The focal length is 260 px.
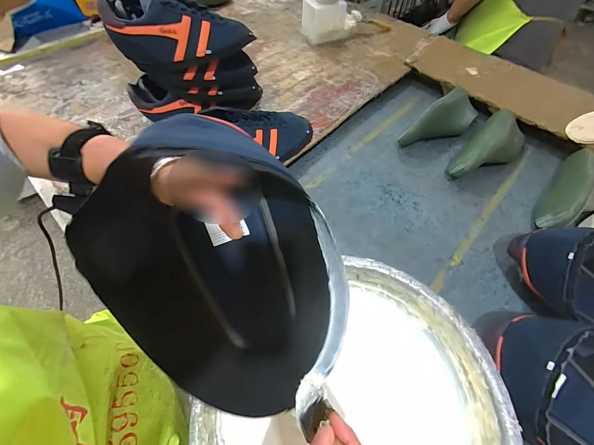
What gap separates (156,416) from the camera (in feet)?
0.907

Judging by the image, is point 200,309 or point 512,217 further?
point 512,217

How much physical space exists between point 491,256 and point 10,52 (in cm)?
140.5

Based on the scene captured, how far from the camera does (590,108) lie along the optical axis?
2.196 ft

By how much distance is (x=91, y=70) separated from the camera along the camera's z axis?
771 millimetres

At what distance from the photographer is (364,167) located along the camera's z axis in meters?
0.638

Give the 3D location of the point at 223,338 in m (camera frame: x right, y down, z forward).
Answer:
(-0.071, 0.113, 0.255)

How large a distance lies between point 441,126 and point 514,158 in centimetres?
18.9

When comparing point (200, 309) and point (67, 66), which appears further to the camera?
point (67, 66)

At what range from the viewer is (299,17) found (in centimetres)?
98.6

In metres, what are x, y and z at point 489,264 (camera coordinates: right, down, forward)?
(0.372, 0.081, 0.509)

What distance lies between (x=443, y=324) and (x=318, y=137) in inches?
18.62

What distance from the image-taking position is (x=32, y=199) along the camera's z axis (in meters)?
1.301

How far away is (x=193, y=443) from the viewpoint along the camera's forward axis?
0.267 m

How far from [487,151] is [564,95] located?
382mm

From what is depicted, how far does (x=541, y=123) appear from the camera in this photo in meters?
0.679

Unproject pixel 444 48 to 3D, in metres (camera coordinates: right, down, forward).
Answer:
(0.474, -0.562, 0.849)

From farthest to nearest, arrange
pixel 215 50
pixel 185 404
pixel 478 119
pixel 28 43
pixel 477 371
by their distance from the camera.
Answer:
pixel 28 43
pixel 478 119
pixel 215 50
pixel 185 404
pixel 477 371

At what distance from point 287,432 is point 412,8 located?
6.882ft

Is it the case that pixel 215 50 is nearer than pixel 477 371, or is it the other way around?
pixel 477 371

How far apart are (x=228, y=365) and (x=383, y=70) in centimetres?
87.5

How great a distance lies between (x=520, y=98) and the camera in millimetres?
715

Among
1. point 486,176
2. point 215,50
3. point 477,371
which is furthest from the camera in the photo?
point 486,176
